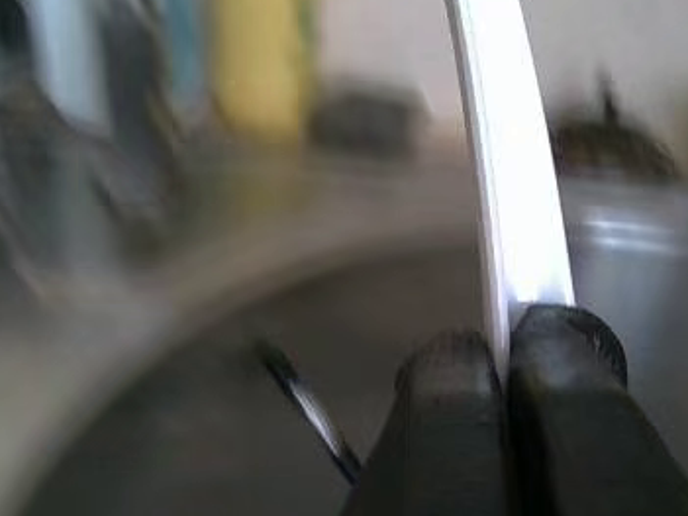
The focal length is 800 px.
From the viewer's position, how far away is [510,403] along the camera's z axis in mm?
80

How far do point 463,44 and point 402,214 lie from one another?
221 mm

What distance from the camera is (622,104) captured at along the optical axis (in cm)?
39.5

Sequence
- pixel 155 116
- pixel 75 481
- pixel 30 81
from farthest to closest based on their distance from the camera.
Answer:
1. pixel 30 81
2. pixel 155 116
3. pixel 75 481

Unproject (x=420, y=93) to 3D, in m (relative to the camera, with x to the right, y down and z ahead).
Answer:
(0.039, -0.083, 0.402)

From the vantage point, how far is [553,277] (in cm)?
10.0

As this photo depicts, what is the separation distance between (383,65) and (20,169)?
172 mm

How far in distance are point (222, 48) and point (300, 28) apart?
1.40 inches

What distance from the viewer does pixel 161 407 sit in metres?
0.247

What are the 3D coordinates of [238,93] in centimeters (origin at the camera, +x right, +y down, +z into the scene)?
(-4.7, -7.4, 36.8)

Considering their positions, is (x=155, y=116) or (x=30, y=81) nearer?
(x=155, y=116)

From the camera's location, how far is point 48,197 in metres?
0.325

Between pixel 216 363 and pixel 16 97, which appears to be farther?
pixel 16 97

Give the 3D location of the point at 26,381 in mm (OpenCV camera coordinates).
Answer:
(-86, 34, 225)

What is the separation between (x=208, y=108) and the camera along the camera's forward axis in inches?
14.73

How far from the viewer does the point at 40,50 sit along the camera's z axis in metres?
0.363

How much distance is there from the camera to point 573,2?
14.79 inches

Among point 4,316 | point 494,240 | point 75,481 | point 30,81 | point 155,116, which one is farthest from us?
point 30,81

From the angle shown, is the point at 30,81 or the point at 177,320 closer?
the point at 177,320

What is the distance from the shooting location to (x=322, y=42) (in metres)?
0.395

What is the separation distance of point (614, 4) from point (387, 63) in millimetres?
113

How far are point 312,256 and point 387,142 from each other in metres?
0.100

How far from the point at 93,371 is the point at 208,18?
7.19 inches
